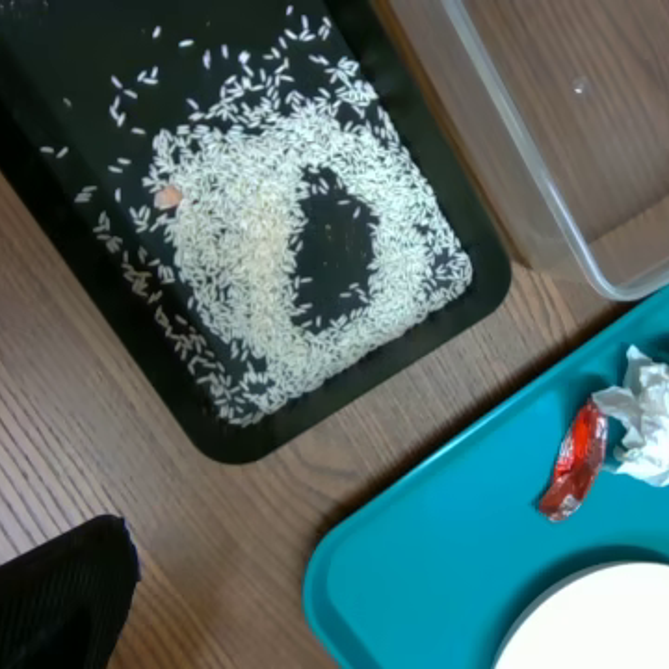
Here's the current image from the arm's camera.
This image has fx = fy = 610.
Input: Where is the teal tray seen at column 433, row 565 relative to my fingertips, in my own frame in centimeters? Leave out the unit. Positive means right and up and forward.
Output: [+0.8, -21.7, +20.0]
